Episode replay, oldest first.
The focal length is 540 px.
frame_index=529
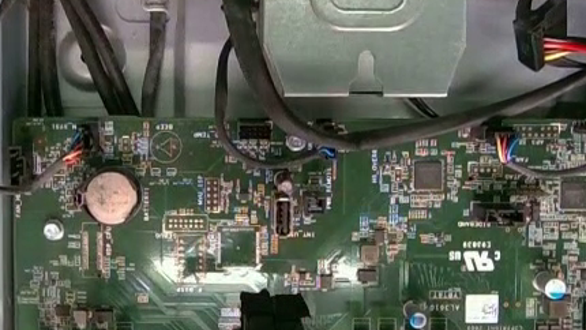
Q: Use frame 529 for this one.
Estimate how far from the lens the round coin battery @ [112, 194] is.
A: 204 mm.
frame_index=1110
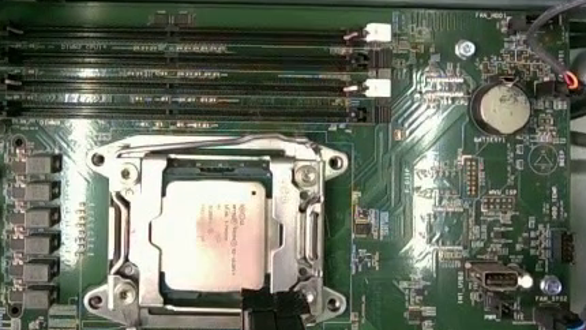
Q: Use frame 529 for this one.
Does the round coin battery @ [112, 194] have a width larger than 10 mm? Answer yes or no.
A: Yes.
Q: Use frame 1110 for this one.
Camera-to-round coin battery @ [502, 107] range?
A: 211 mm.
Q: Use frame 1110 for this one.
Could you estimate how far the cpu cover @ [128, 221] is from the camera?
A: 208 mm.
